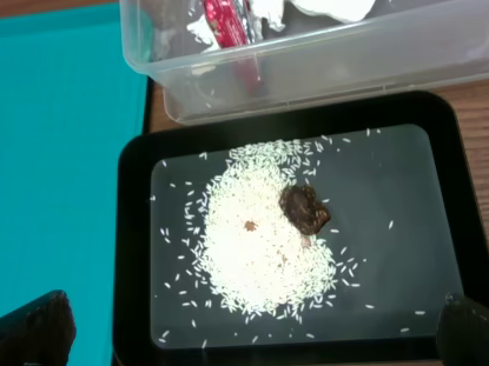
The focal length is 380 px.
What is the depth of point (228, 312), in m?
0.309
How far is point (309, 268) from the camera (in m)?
0.305
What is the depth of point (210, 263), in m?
0.323
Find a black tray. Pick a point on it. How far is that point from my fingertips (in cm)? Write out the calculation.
Where the fingertips would meet: pixel (252, 313), depth ≈ 9.5 cm
Black tray: pixel (394, 179), depth ≈ 31.2 cm
Ahead = object depth − fingertip depth = 31.2 − 9.5 = 21.7 cm
Right of the fingertips ≈ 11.5 cm
Down from the fingertips ≈ -2.9 cm
Straight-line distance = √(ahead² + right² + down²) = √(21.7² + 11.5² + (-2.9)²) = 24.7 cm
